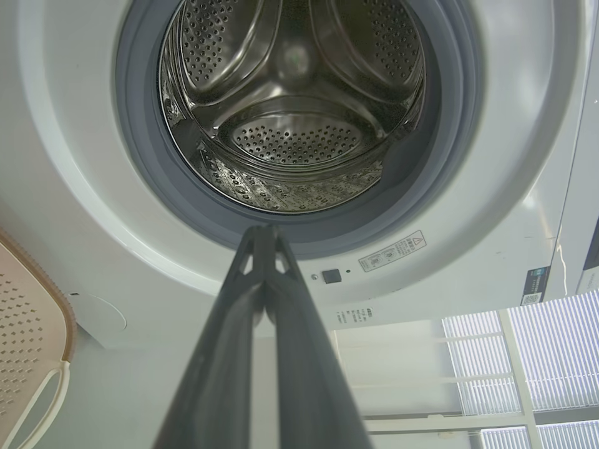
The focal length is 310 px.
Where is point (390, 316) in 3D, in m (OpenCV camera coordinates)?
(0.125, 0.129, 0.448)

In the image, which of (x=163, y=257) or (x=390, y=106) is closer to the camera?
(x=163, y=257)

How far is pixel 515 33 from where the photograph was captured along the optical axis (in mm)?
254

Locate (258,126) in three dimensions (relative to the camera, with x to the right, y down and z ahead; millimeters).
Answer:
(-100, -234, 727)

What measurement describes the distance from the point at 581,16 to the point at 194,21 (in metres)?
0.61

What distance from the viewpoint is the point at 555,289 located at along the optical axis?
1.333 ft

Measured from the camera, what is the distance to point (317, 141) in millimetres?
755

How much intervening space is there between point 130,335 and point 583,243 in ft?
2.17

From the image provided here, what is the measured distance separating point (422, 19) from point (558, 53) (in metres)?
0.11

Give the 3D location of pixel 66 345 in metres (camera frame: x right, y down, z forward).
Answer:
(-0.308, 0.162, 0.378)

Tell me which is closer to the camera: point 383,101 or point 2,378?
point 2,378

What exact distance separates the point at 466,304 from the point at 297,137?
0.50 meters

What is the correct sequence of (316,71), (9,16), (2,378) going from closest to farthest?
(9,16)
(2,378)
(316,71)

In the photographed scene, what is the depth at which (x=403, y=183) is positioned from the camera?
0.36m

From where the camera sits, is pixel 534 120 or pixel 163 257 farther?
pixel 163 257

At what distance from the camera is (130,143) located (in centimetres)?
31.7

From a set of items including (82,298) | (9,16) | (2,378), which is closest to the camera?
(9,16)

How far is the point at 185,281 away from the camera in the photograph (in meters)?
0.42

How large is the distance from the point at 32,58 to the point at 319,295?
1.391ft

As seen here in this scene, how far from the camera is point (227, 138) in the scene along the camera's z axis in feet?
2.43

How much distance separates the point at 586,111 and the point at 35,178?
1.833ft

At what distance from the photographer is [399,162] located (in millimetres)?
375

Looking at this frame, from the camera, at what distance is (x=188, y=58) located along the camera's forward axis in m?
0.63
